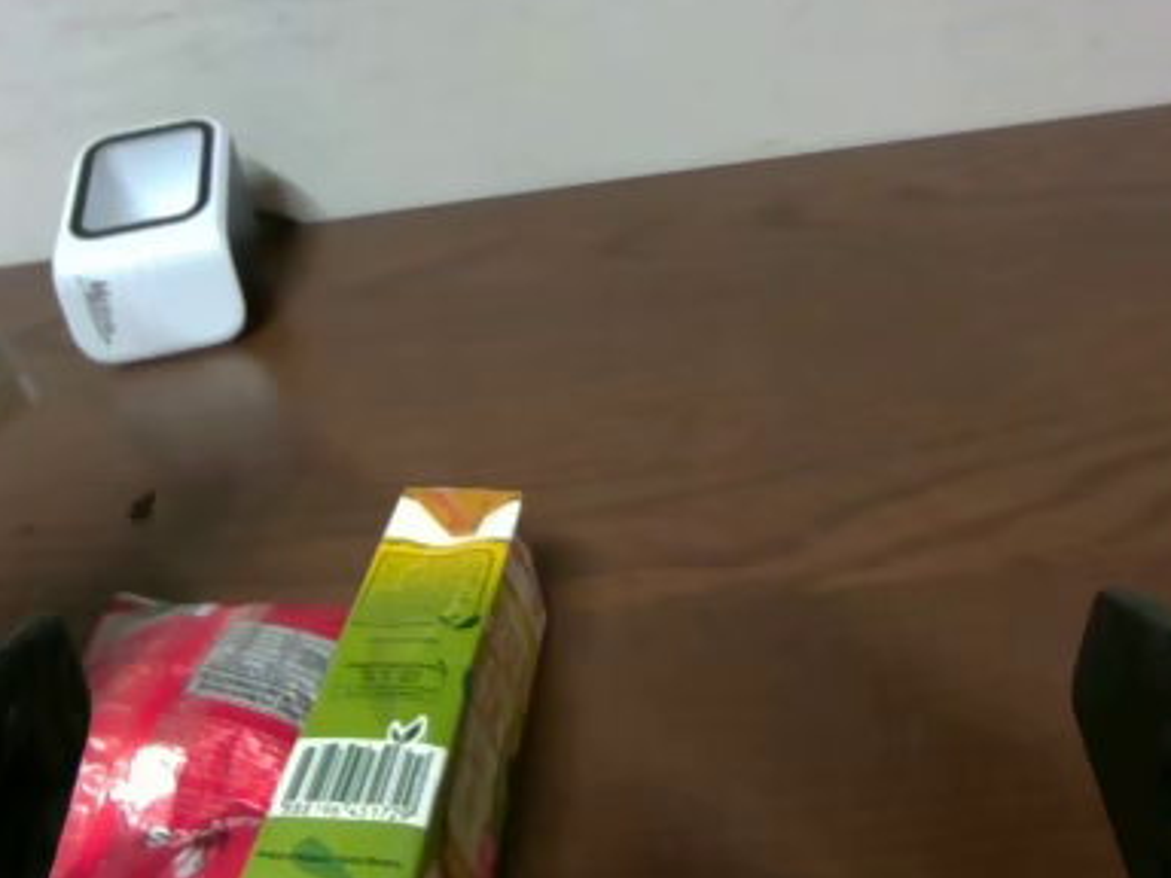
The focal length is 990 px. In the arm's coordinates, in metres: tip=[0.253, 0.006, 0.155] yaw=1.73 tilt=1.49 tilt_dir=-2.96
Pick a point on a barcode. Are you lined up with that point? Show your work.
Barcode: pixel (358, 778)
Where the gripper would land if it went straight down: below the picture
Offset right in the picture ≈ -0.064 m
Offset up in the picture ≈ 0.074 m
Picture right, in the arm's axes = (cos(yaw), sin(yaw)) = (cos(1.73), sin(1.73)) = (-0.159, 0.987)
Picture up, in the arm's axes = (-sin(yaw), cos(yaw)) = (-0.987, -0.159)
Move = offset right · picture right + offset up · picture up = -0.064 · (-0.159, 0.987) + 0.074 · (-0.987, -0.159) = (-0.063, -0.075) m
Goal = tip + move = (0.253, 0.006) + (-0.063, -0.075) = (0.190, -0.069) m
Length of the move = √((-0.063)² + (-0.075)²) = 0.098 m
Lined up (within 0.02 m)? 0.098 ≥ 0.02, so no
